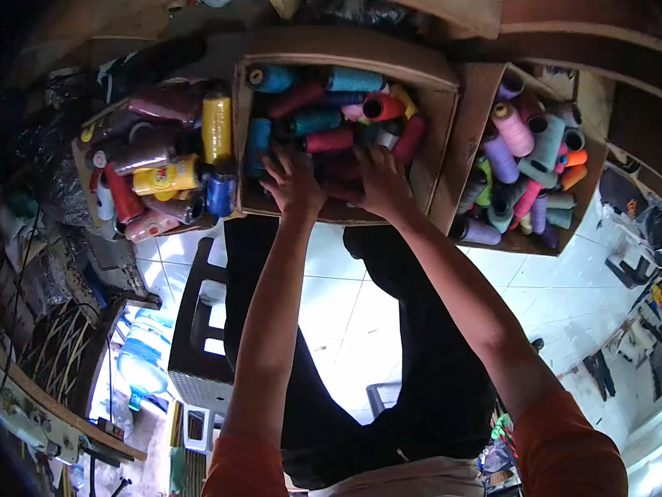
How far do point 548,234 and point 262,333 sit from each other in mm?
723

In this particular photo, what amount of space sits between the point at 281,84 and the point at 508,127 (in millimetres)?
384

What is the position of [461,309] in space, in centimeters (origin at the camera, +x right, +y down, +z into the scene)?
(15.7, 7.4, 27.3)

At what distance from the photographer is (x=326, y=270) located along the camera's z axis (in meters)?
0.926

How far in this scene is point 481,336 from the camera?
0.234 metres

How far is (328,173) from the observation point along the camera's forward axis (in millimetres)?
489

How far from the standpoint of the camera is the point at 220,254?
0.737 meters

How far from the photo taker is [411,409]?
36.9 cm

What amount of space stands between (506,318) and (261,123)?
0.499m

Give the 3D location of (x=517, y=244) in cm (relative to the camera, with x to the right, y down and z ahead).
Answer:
(44.8, -1.2, 49.5)

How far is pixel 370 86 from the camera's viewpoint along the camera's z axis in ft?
1.231

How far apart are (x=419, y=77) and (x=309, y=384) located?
22.04 inches

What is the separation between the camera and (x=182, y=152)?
0.292 metres

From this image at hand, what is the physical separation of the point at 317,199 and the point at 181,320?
480 mm

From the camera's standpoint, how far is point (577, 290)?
146.5 cm

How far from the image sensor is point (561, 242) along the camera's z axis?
0.487m

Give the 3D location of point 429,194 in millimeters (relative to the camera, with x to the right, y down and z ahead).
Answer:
(185, -104, 452)
